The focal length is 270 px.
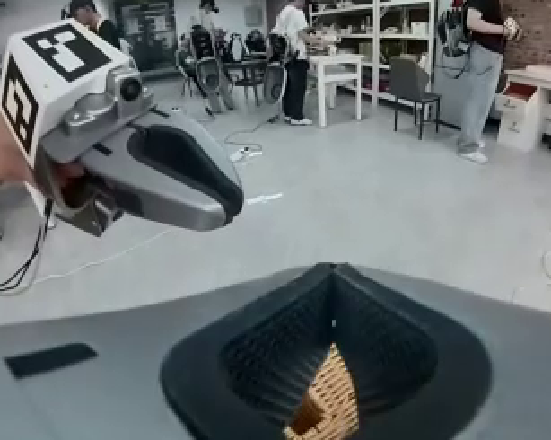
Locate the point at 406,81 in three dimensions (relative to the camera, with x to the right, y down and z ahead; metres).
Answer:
(1.230, -1.266, 2.103)

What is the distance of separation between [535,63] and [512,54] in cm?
29.6

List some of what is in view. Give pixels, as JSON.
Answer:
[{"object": "box", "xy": [316, 437]}]

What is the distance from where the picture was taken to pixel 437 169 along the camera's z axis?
6.269 feet

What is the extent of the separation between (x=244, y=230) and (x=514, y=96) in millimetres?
2518

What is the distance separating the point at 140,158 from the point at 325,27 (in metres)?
5.09

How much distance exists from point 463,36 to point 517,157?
49.40 inches

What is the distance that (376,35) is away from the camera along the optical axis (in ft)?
9.39

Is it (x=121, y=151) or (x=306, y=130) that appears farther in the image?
(x=306, y=130)

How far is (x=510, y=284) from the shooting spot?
1.03 metres

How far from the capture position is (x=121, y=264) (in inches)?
60.72

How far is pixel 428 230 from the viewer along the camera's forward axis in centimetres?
143.5

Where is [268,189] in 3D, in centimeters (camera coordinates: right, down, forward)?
(-5.6, -22.1, 202.9)

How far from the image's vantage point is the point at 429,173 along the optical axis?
1.89 metres

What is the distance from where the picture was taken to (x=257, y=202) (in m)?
1.92

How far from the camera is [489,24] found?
1.15 meters

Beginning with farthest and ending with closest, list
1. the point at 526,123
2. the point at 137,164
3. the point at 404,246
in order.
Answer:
the point at 526,123
the point at 404,246
the point at 137,164

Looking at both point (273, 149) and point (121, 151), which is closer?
point (121, 151)
